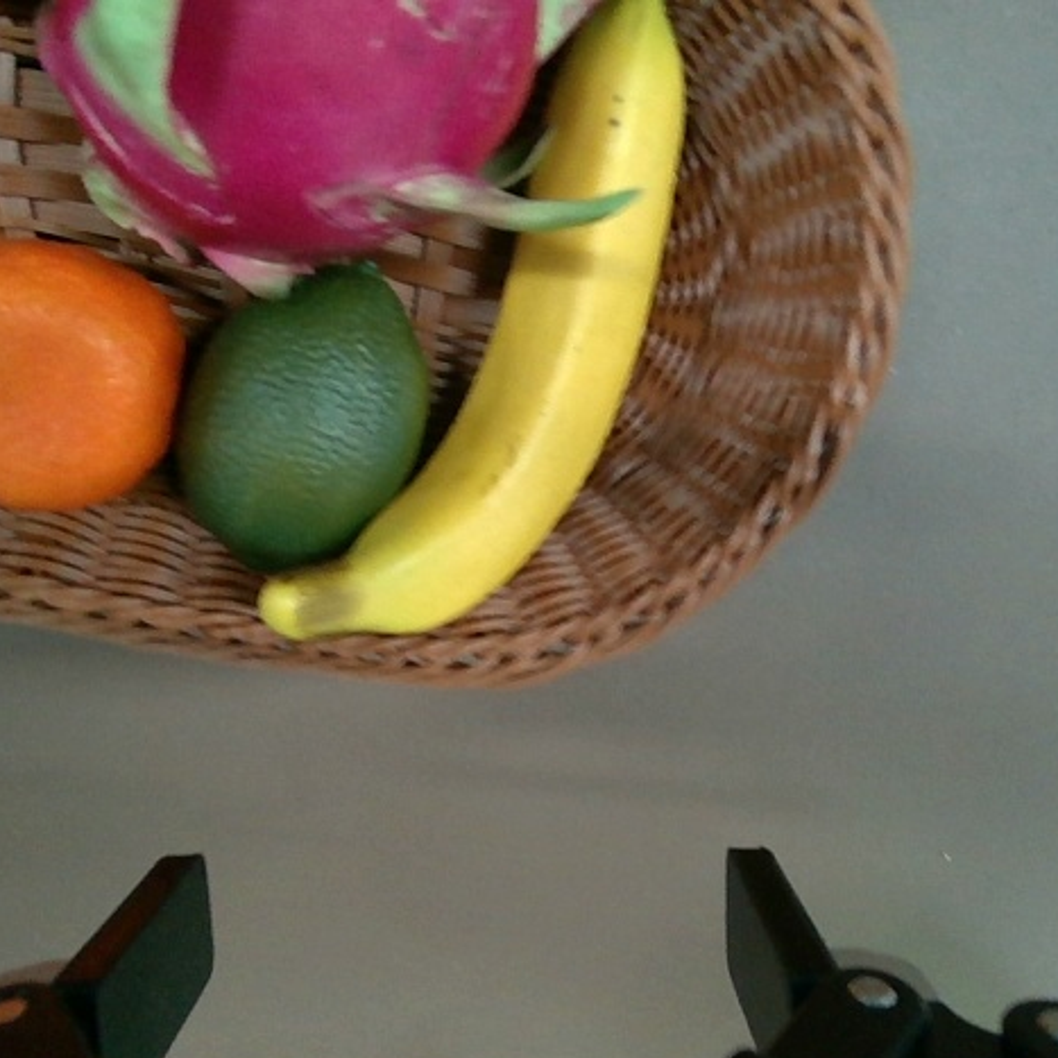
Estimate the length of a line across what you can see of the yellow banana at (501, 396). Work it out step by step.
Actual span ≈ 17.0 cm
Endpoints: (369, 630), (683, 77)
Span in pixels = √((683 − 369)² + (630 − 77)²) = 636 px
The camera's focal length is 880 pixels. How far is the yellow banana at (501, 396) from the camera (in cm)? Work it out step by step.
Depth = focal length × actual span / span in pixels = 880 × 17.0 / 636 = 23.5 cm
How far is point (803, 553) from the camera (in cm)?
34.4
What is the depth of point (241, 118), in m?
0.169
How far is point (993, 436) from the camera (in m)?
0.342
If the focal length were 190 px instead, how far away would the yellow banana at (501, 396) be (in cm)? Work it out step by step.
Depth = focal length × actual span / span in pixels = 190 × 17.0 / 636 = 5.1 cm
